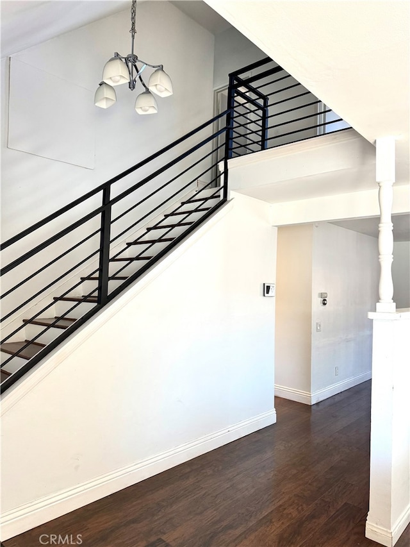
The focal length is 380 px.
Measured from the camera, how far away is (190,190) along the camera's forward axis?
18.1ft

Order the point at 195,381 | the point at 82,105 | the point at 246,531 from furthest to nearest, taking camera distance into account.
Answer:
the point at 82,105 > the point at 195,381 > the point at 246,531

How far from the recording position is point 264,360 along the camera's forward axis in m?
4.32

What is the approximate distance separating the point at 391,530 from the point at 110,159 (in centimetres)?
424

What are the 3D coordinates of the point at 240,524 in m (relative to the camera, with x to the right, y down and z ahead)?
(0.23, 1.62, 2.48)

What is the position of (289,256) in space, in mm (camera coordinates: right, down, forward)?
(1207, -237, 5453)

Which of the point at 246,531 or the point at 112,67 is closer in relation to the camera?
the point at 246,531

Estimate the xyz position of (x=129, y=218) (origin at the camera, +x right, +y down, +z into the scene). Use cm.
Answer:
(-93, -68, 473)

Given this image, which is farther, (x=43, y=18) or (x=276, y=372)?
(x=276, y=372)

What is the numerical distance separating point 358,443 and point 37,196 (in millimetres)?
4035

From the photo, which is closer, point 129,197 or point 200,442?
point 200,442

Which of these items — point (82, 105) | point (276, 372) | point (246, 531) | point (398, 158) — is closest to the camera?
point (246, 531)

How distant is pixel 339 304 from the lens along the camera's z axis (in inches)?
230

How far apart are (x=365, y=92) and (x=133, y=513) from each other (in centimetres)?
290

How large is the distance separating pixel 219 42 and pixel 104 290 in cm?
515

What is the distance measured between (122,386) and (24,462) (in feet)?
2.59

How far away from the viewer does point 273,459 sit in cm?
345

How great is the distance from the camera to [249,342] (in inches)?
162

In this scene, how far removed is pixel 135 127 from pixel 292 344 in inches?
140

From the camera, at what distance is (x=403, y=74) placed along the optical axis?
1778 millimetres

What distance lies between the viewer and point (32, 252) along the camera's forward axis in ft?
7.97

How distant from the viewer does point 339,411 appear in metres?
4.88

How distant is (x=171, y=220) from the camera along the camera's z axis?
15.0 ft
